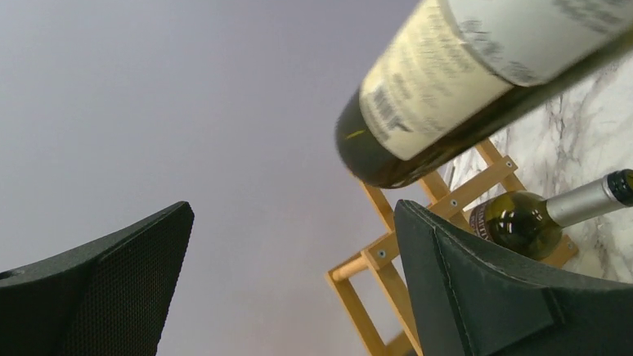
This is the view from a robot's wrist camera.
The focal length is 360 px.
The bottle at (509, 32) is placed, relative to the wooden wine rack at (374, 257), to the right in this shot.
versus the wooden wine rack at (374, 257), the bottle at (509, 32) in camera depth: closer
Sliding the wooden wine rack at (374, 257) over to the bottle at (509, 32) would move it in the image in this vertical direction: up.
